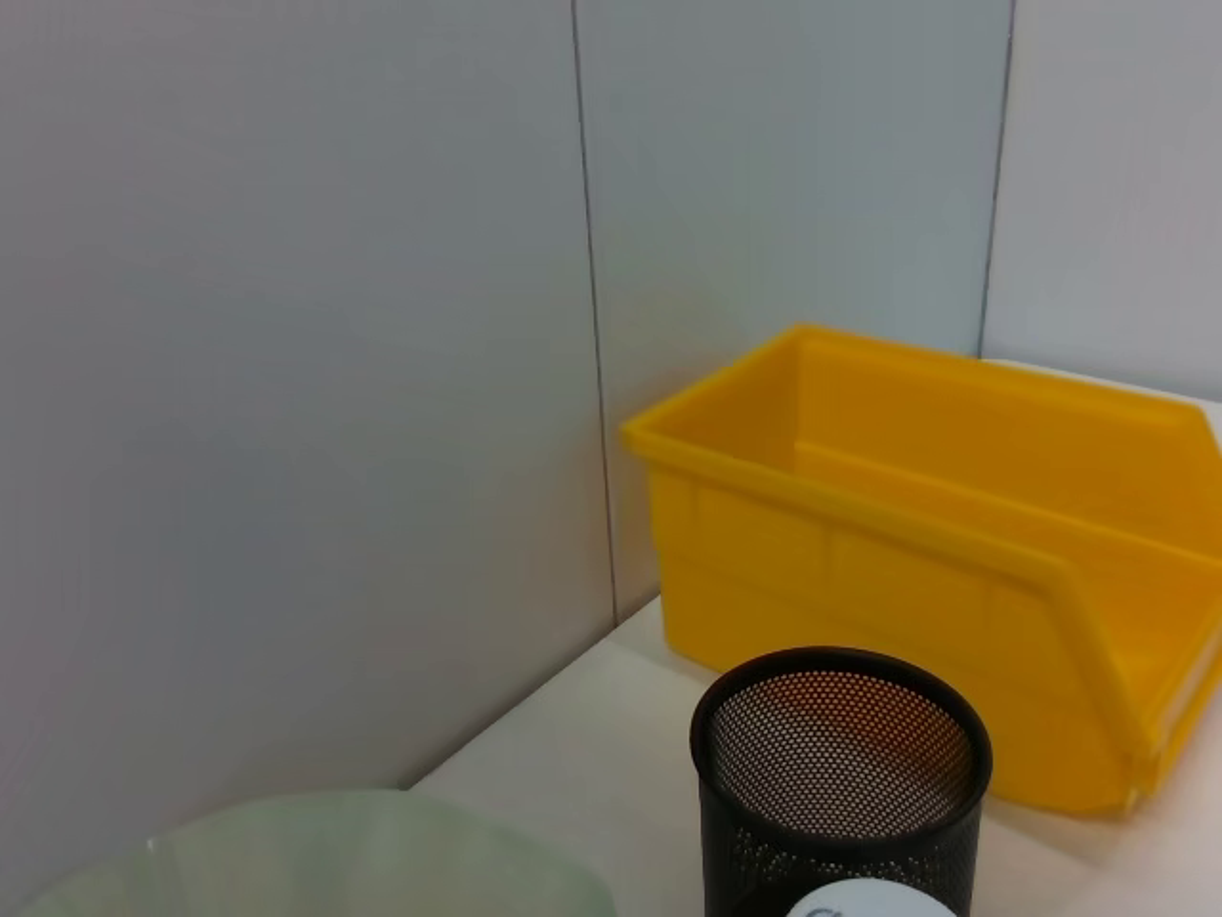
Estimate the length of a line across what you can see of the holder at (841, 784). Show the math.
Actual span ≈ 7.6 cm
Opposite edges: (699, 782), (988, 782)
Span in pixels = 988 − 699 = 289 px
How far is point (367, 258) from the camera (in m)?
0.39
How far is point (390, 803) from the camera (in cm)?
38.3
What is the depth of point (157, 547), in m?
0.35
